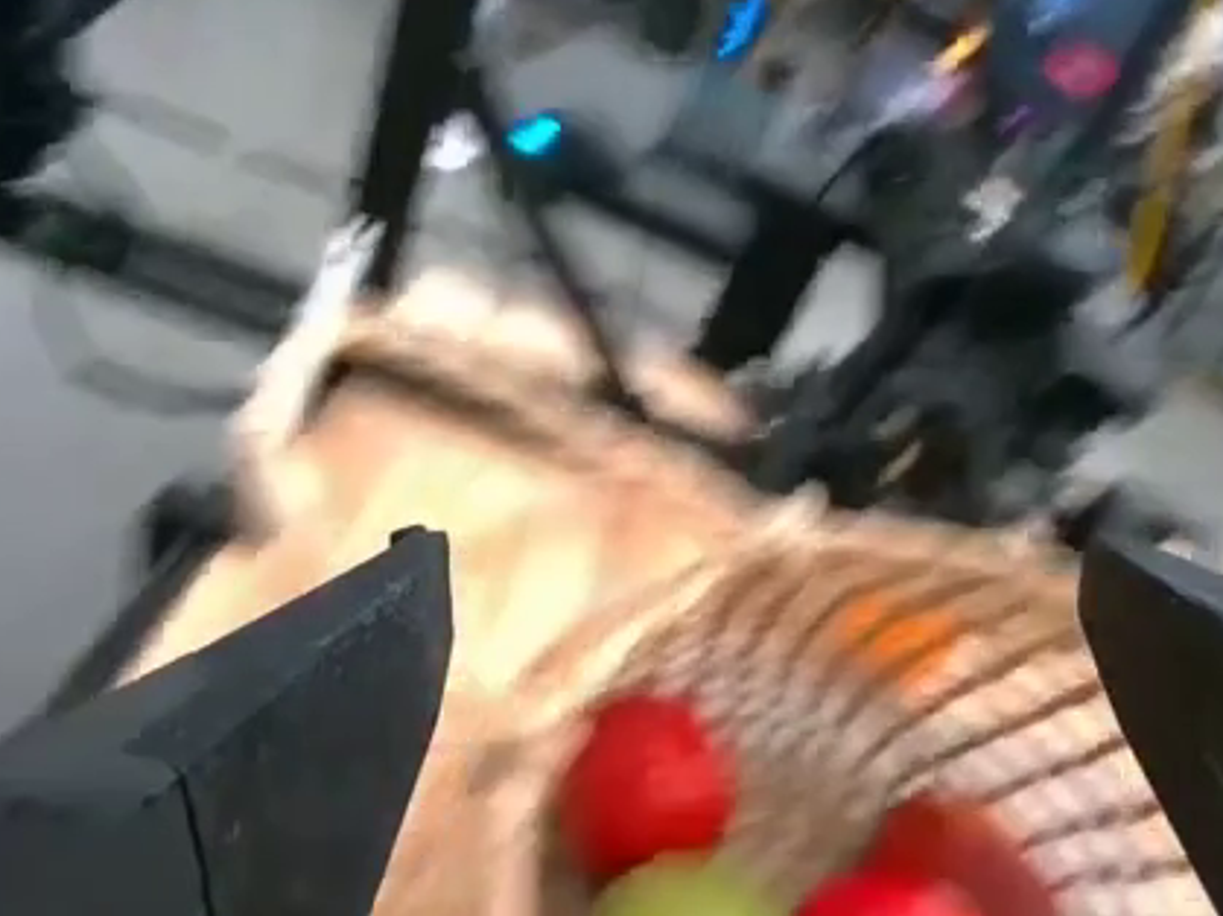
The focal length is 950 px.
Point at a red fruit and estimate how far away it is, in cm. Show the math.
Position in the image: (646, 794)
Edge pixels: (560, 804), (726, 755)
Size in the image = sqrt((726 - 560)**2 + (804 - 755)**2) = 173 px
Real size ~ 7.0 cm
Distance from the camera = focal length * real size / size in the image = 950 * 7.0 / 173 = 38.4 cm
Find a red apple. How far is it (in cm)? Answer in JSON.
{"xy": [944, 838], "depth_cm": 41.7}
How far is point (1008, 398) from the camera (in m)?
0.457
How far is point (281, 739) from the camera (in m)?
0.068
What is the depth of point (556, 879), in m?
0.386
